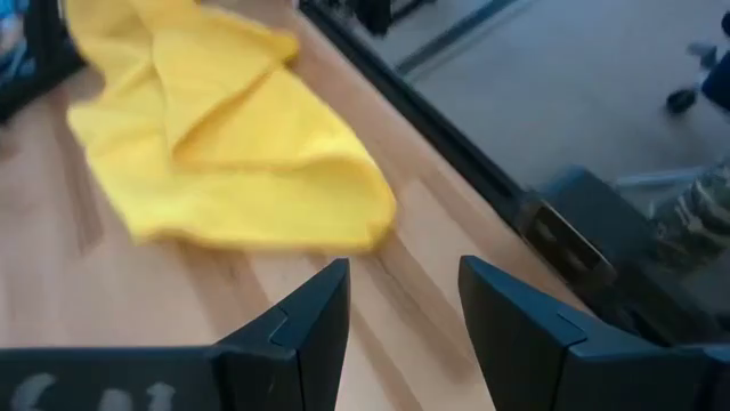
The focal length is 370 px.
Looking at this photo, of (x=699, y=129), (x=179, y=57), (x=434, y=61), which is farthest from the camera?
(x=434, y=61)

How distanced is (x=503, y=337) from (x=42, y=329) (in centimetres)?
32.7

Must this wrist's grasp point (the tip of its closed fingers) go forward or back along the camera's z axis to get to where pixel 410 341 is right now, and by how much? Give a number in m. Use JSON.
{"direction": "forward", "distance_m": 0.090}

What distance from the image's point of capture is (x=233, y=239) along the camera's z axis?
0.787ft

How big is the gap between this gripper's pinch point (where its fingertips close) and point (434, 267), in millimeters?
108

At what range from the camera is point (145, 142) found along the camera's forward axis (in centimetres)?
30.4

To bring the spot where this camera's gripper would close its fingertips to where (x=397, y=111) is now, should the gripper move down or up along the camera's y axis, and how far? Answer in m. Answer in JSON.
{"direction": "up", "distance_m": 0.089}

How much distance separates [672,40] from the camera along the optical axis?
1.13 meters

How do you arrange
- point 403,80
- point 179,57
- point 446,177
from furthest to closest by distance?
point 179,57 > point 403,80 > point 446,177

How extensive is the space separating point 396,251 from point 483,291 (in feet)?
0.45

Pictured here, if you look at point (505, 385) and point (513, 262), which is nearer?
point (505, 385)

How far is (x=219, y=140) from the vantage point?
0.951 ft

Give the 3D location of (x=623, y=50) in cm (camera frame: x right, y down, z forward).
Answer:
(80.4, -50.0, 115.3)

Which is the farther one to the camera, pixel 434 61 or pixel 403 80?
pixel 434 61

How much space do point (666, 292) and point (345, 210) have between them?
0.16 metres

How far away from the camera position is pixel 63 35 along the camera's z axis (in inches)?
13.88

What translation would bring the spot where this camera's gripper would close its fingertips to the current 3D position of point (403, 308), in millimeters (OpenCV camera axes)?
(9, 37, 98)

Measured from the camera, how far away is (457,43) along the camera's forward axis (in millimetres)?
1323

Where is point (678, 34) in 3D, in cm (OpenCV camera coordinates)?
(95.9, -53.9, 113.3)

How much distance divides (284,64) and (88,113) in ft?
0.59

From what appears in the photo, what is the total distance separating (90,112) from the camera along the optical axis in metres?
0.32

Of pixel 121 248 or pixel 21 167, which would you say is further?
pixel 21 167

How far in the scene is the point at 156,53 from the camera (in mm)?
333

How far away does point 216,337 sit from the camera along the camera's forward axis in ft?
0.75

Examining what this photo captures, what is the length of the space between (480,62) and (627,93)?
45.4cm

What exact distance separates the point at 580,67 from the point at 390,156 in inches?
47.25

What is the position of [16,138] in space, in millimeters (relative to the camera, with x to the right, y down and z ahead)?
(-352, -70, 366)
